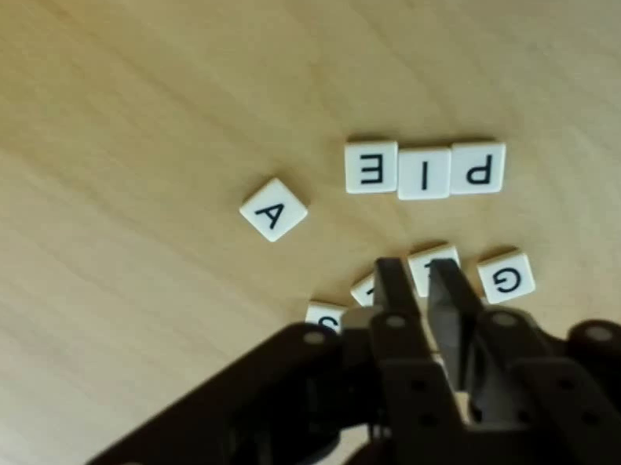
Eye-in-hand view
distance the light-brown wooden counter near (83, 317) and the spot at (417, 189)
It's about 14.7cm.

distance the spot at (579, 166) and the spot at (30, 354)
It's about 23.6cm.

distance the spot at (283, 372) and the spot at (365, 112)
It's about 11.7cm.

